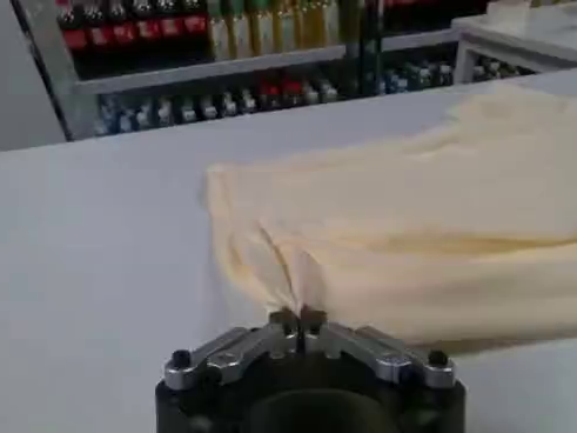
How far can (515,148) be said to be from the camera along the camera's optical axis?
16.81 inches

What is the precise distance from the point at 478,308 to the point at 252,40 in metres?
1.183

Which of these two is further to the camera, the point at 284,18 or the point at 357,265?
the point at 284,18

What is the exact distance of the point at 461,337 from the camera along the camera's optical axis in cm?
23.4

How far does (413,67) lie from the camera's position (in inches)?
56.92

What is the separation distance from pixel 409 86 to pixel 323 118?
3.284 feet

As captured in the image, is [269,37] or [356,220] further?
[269,37]

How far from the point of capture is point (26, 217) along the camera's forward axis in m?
0.391

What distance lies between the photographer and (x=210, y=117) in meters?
1.319

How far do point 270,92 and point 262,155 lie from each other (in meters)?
0.936

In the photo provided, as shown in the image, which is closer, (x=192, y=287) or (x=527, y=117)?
(x=192, y=287)

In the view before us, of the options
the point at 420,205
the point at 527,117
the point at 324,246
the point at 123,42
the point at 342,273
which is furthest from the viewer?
the point at 123,42

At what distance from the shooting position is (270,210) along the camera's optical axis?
365 millimetres

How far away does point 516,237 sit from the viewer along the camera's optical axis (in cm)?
30.5

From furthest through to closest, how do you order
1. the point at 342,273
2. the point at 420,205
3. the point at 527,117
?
the point at 527,117 → the point at 420,205 → the point at 342,273

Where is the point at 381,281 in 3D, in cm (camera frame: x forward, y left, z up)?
(25.5, -6.0, -4.3)

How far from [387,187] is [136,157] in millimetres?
315

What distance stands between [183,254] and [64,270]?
0.332 feet

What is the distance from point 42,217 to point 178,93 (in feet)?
3.767

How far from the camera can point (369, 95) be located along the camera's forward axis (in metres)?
1.283

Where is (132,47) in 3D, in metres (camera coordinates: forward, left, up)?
(1.175, 0.480, 0.518)

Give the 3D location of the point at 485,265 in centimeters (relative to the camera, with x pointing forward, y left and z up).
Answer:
(27.8, -13.9, -3.5)

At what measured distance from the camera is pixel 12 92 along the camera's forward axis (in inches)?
65.81
